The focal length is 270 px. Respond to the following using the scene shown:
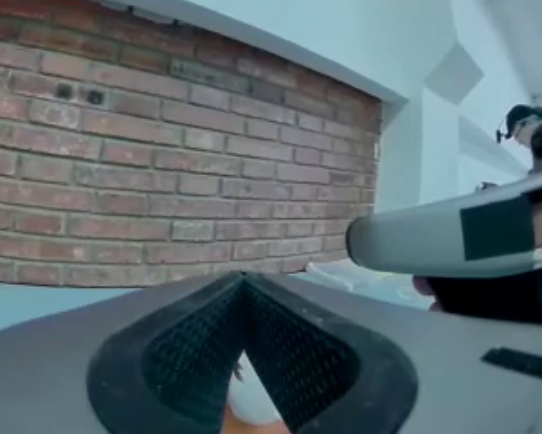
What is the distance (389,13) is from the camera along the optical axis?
0.81m

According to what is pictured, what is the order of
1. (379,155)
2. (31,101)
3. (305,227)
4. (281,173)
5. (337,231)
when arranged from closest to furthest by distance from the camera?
(31,101) → (281,173) → (305,227) → (337,231) → (379,155)

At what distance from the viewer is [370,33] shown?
2.471ft

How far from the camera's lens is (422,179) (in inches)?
37.71

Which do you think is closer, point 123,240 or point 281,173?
point 123,240

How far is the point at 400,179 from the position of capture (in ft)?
3.35

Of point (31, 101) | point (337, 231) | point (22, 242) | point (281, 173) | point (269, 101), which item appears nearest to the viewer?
point (31, 101)

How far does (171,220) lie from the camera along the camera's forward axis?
0.64 metres

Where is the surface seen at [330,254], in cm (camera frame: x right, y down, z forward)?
(21.2, 13.8, 100.0)

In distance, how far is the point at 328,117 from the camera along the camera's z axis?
886 mm

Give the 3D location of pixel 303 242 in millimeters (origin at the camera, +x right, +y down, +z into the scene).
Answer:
(105, 83, 908)

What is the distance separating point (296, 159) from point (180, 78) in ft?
1.39

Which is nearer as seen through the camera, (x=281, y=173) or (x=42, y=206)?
(x=42, y=206)

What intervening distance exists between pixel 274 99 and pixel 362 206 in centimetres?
56.3

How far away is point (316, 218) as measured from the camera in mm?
924

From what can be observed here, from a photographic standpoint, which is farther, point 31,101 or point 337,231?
point 337,231

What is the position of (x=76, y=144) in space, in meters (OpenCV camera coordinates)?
(-0.411, -0.135, 0.475)

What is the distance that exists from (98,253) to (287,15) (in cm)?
73.8

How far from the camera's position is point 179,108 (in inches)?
23.22

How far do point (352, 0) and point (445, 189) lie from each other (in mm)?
847

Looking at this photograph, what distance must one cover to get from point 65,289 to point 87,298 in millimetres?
59

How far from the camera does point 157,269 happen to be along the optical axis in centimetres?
64.3

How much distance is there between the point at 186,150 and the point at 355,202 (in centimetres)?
67.9
